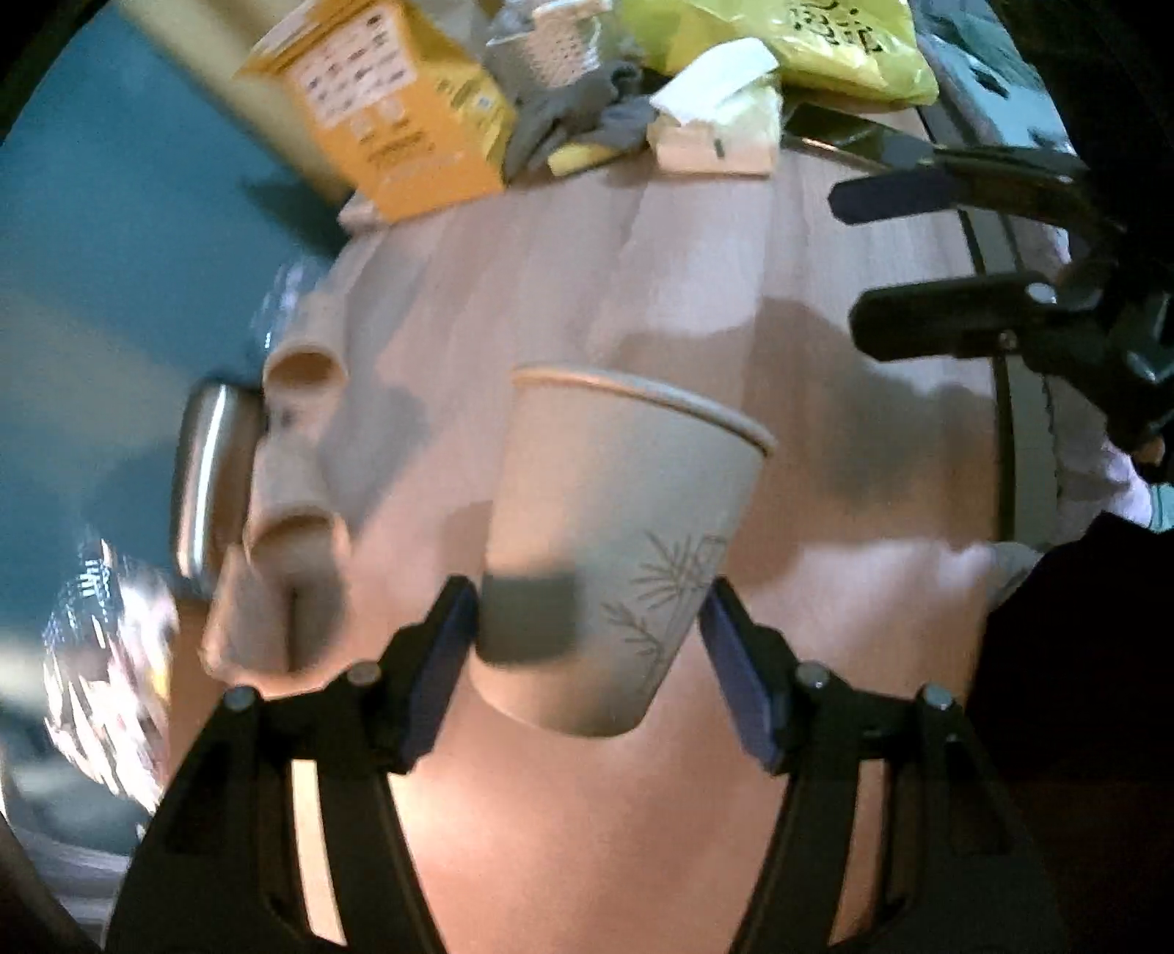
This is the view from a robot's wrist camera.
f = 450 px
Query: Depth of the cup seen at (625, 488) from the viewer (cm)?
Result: Around 8.6 centimetres.
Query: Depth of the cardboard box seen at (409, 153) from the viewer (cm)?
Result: Around 29.4 centimetres.
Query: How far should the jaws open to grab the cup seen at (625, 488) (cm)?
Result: Probably around 5.2 centimetres.
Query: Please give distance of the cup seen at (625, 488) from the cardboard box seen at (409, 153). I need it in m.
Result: I'd say 0.385 metres.
